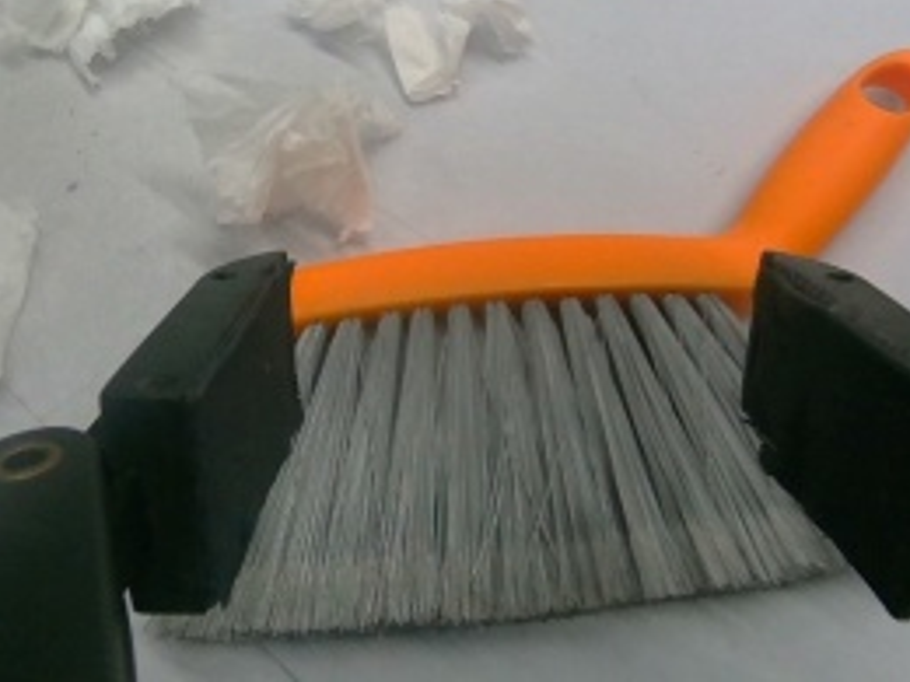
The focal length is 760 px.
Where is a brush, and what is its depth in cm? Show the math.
Pixel: (519, 480)
Edges: (504, 238), (636, 603)
Apparent span = √((636 − 504)² + (603 − 238)²) = 388 px
Actual span ≈ 7.8 cm
Depth = focal length × actual span ÷ apparent span = 760 × 7.8 ÷ 388 = 15.3 cm
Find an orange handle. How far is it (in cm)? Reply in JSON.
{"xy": [834, 166], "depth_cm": 19.5}
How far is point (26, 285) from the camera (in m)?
0.18
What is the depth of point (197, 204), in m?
0.20
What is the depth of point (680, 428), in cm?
15.2
